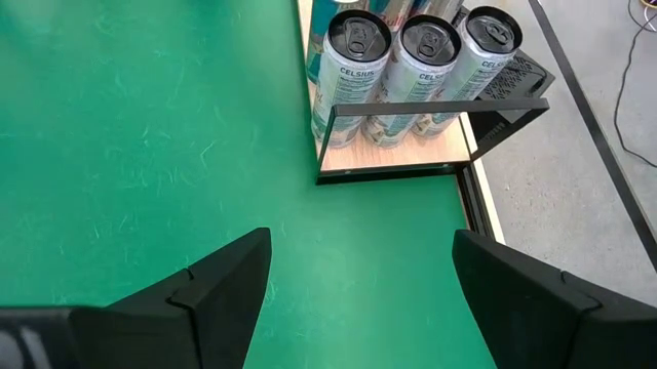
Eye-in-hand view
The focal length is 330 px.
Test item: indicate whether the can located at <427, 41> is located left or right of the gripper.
Right

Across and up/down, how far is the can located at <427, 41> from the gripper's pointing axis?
7.1 cm to the right and 7.2 cm up

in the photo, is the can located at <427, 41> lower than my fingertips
No

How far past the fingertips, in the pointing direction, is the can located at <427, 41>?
21.3 cm

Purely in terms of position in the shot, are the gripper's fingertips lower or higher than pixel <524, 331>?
Higher

